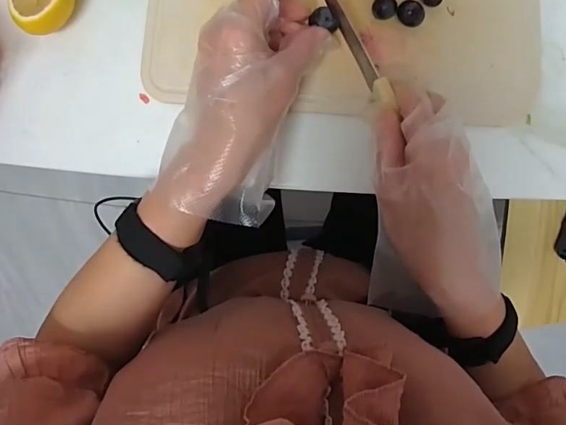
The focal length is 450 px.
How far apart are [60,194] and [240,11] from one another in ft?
3.326

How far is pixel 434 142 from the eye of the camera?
0.846ft

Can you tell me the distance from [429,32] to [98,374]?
0.355 metres

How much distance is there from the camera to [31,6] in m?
0.289

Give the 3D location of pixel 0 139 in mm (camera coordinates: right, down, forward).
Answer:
(-274, -60, 367)

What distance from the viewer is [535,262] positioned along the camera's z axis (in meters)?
0.654

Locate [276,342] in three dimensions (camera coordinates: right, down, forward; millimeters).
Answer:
(-4, 82, 274)

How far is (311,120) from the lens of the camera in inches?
13.58

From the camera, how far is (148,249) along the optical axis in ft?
0.970

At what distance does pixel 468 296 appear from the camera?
0.288 meters

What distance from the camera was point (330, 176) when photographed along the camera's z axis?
36.0 cm

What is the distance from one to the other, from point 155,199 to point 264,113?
3.68 inches

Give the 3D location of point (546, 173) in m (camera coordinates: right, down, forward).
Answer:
(0.227, -0.026, 0.338)

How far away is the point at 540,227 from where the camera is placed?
64.2 cm

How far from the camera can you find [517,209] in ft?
2.101
